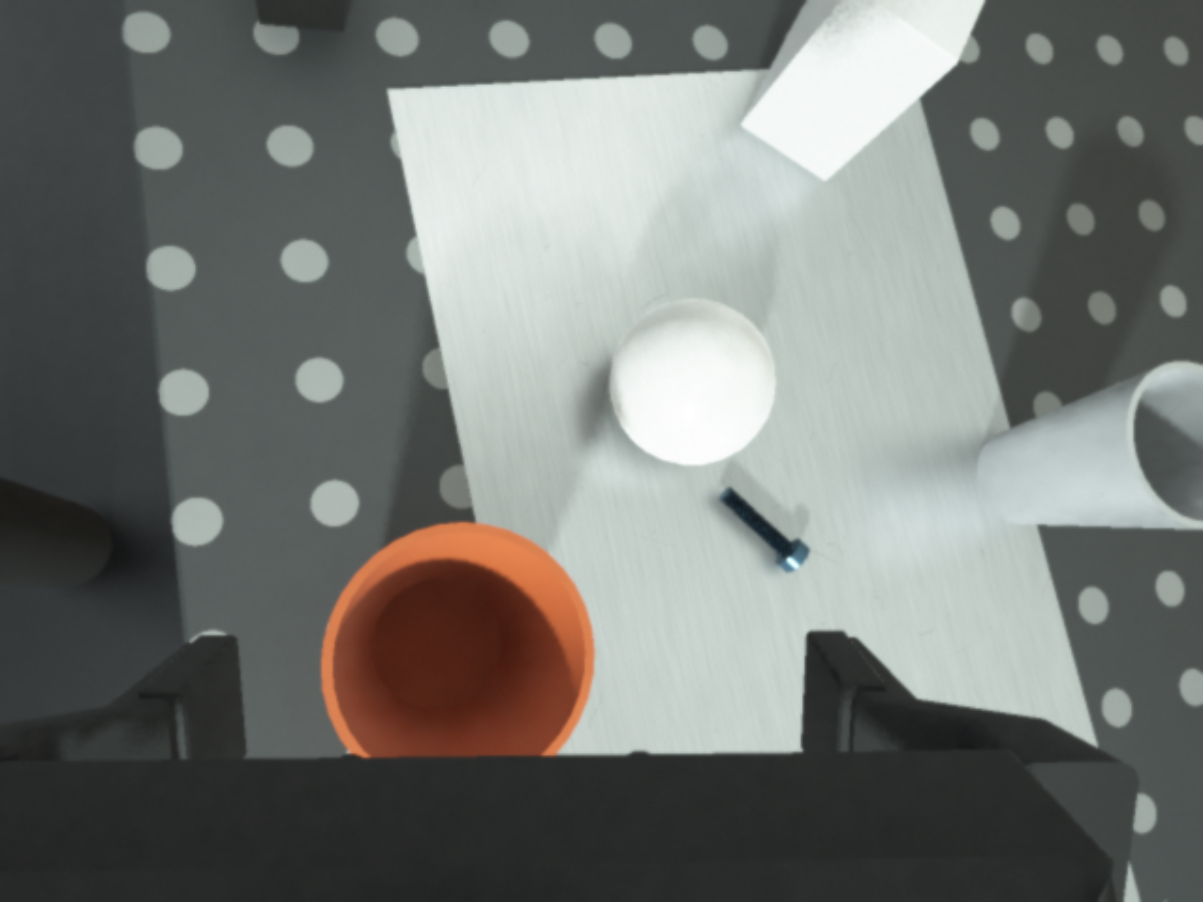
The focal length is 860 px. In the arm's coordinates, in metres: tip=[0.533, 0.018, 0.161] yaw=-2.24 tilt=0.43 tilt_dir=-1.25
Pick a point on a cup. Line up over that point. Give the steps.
Cup: at (457, 649)
Going straight down, the gripper lands at: (436, 642)
Error right in the picture: about 0.008 m
Error up in the picture: about -0.002 m
Picture right, in the arm's axes = (cos(yaw), sin(yaw)) = (cos(-2.24), sin(-2.24)) = (-0.620, -0.784)
Picture up, in the arm's axes = (-sin(yaw), cos(yaw)) = (0.784, -0.620)
Move = error right * picture right + error up * picture up = 0.008 * (-0.620, -0.784) + (-0.002) * (0.784, -0.620) = (-0.007, -0.005) m
Target = tip + move = (0.533, 0.018) + (-0.007, -0.005) = (0.526, 0.013) m
Length of the move = sqrt((-0.007)^2 + (-0.005)^2) = 0.009 m
Lined up already (within 0.02 m)? 0.009 < 0.02, so yes
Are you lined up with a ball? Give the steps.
Ball: at (692, 382)
Going straight down, the gripper lands at: (436, 642)
Error right in the picture: about 0.085 m
Error up in the picture: about 0.095 m
Picture right, in the arm's axes = (cos(yaw), sin(yaw)) = (cos(-2.24), sin(-2.24)) = (-0.620, -0.784)
Picture up, in the arm's axes = (-sin(yaw), cos(yaw)) = (0.784, -0.620)
Move = error right * picture right + error up * picture up = 0.085 * (-0.620, -0.784) + 0.095 * (0.784, -0.620) = (0.022, -0.126) m
Target = tip + move = (0.533, 0.018) + (0.022, -0.126) = (0.555, -0.108) m
Length of the move = sqrt(0.022^2 + (-0.126)^2) = 0.128 m
Lined up (within 0.02 m)? 0.128 >= 0.02, so no
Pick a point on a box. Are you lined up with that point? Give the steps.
Box: at (854, 74)
Going straight down, the gripper lands at: (436, 642)
Error right in the picture: about 0.159 m
Error up in the picture: about 0.231 m
Picture right, in the arm's axes = (cos(yaw), sin(yaw)) = (cos(-2.24), sin(-2.24)) = (-0.620, -0.784)
Picture up, in the arm's axes = (-sin(yaw), cos(yaw)) = (0.784, -0.620)
Move = error right * picture right + error up * picture up = 0.159 * (-0.620, -0.784) + 0.231 * (0.784, -0.620) = (0.083, -0.268) m
Target = tip + move = (0.533, 0.018) + (0.083, -0.268) = (0.616, -0.250) m
Length of the move = sqrt(0.083^2 + (-0.268)^2) = 0.281 m
Lined up (within 0.02 m)? 0.281 >= 0.02, so no
